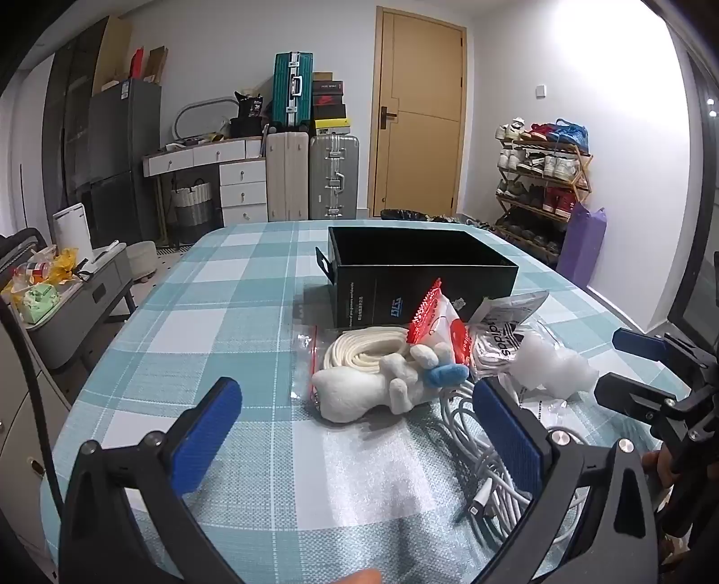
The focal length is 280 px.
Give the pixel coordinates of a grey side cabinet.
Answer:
(81, 306)

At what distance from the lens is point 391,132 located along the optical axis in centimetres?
212.3

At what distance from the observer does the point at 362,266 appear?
210 mm

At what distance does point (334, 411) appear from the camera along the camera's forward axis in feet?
0.53

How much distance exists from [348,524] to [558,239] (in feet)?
5.69

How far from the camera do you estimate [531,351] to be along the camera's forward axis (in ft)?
0.55

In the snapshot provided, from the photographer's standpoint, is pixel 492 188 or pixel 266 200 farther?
pixel 492 188

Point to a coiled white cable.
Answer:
(472, 445)

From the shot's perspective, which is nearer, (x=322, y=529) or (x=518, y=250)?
(x=322, y=529)

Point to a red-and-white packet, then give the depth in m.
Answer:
(441, 324), 0.178 m

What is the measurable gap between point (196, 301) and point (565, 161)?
66.26 inches

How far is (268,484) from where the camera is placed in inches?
4.90

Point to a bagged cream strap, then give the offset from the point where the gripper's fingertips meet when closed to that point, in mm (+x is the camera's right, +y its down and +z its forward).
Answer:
(364, 351), offset (5, 7, 85)

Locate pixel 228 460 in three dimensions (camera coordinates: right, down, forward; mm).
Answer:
(-79, 98, 133)

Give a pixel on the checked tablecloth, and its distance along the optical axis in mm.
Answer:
(216, 315), 267 mm

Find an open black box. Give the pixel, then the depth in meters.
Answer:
(418, 274), 0.221 meters

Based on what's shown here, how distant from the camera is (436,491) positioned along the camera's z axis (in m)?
0.12

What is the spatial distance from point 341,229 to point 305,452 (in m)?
0.24

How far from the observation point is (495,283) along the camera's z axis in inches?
9.42

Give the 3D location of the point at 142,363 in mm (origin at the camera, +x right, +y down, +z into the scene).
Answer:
(-196, 59, 189)

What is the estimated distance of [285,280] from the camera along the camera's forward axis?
344mm

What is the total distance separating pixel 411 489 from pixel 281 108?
2.06m

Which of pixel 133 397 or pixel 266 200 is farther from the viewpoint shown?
pixel 266 200
